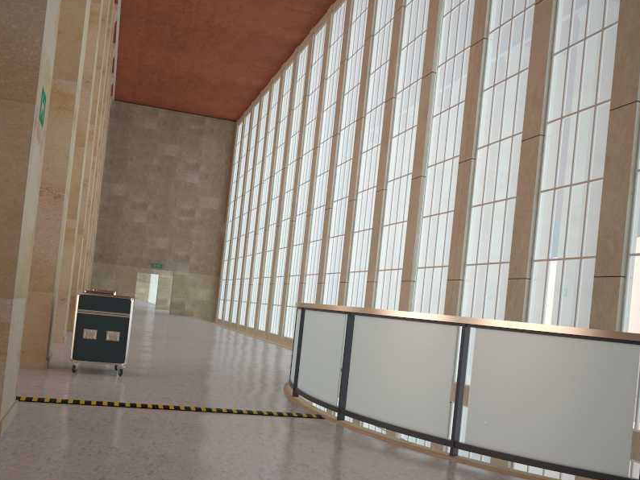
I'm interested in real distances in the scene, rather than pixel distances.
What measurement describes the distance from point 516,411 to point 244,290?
143 ft

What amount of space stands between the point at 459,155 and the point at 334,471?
51.8 ft

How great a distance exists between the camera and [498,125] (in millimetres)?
19811

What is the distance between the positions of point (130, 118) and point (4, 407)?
183 feet

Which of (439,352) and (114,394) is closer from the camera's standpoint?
(439,352)

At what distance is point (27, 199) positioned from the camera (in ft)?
25.6

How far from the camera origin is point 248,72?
49.6 m

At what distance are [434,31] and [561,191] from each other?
1004 centimetres

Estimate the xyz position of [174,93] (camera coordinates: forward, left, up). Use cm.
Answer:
(5673, 1138, 1138)

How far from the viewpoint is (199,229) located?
203 feet

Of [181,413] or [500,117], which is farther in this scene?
[500,117]

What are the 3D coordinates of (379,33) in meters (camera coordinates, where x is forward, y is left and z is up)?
(30.26, -2.45, 8.52)

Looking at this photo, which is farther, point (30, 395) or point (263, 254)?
point (263, 254)

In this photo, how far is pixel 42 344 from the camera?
13.6 meters

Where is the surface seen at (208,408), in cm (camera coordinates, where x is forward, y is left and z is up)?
(1044, 166, -251)

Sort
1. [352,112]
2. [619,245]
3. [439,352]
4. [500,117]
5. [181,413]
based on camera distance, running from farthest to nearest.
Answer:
[352,112] → [500,117] → [619,245] → [181,413] → [439,352]

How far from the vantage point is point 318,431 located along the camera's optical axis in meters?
9.69

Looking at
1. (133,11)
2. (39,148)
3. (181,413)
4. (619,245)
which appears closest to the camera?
(39,148)

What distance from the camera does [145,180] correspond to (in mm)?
60812

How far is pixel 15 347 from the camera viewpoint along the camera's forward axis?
8107mm

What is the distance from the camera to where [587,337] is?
7.93m

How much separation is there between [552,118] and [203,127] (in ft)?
159

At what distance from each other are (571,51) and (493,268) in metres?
5.64
